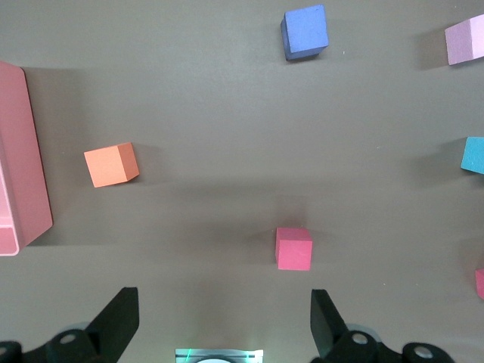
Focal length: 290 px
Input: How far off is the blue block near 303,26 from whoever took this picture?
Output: 437 millimetres
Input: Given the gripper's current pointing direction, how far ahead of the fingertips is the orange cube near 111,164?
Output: 331 millimetres
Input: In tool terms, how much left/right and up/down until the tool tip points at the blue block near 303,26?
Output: 99 millimetres right / 276 millimetres up
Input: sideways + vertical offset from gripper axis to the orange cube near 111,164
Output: 212 millimetres left / 67 millimetres up
